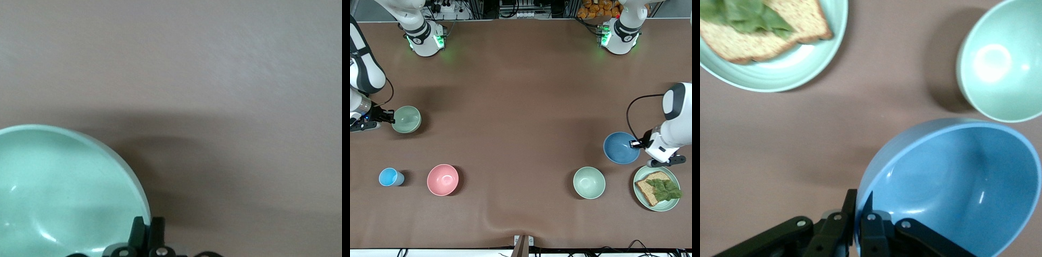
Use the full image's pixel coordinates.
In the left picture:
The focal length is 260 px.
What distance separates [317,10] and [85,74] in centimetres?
18.8

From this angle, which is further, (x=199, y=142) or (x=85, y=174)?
(x=199, y=142)

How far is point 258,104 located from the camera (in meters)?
0.209

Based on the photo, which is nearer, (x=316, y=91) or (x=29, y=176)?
(x=29, y=176)

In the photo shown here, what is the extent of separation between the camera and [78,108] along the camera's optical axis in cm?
22.8

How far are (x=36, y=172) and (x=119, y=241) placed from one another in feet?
0.250

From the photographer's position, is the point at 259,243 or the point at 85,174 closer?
the point at 85,174

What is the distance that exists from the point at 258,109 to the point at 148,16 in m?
0.115

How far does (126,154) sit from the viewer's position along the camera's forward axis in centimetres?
22.8

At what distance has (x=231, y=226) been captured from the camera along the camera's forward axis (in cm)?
22.4

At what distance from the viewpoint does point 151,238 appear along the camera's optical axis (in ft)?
0.431

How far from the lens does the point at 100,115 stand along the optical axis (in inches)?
8.92

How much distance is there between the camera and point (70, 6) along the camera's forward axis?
0.218 metres

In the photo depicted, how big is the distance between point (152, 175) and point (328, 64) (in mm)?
165

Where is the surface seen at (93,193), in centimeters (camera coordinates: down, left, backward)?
(4.7, 5.6, -18.6)

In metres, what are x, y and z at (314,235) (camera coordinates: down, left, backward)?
(0.090, -0.120, -0.217)

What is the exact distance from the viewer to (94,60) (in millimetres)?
221
